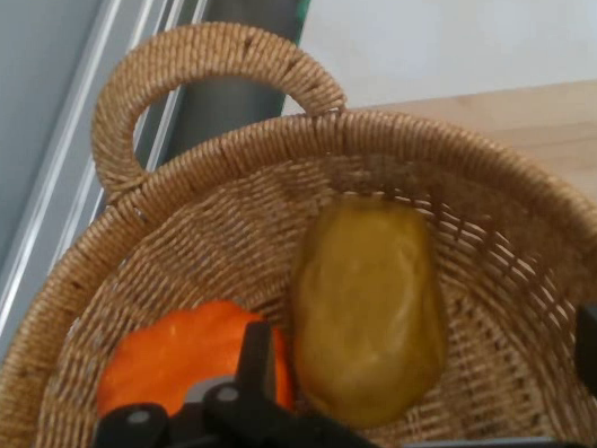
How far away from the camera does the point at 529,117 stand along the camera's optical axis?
32.2cm

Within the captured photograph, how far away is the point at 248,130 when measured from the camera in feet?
0.910

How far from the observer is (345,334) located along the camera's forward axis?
9.65 inches

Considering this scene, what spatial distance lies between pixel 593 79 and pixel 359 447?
0.269 m

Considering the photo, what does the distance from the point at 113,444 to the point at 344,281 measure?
148 millimetres

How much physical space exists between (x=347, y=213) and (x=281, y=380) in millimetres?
70

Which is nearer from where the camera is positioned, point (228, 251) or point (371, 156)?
point (371, 156)

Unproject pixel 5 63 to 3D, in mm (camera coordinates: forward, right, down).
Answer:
(486, -207, -114)

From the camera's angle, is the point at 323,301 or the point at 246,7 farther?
the point at 246,7

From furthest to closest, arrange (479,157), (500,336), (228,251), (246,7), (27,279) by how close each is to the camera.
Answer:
(246,7) → (27,279) → (228,251) → (500,336) → (479,157)

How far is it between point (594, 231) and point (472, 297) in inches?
2.93

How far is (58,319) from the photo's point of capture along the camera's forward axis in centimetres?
28.8

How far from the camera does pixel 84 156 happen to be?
0.498 meters

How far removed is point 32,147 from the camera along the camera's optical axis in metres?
0.504

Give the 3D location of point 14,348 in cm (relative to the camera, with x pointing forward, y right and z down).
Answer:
(27.9, -11.5, 5.0)

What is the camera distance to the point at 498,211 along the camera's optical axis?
0.850 ft

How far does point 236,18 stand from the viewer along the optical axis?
76.6 cm
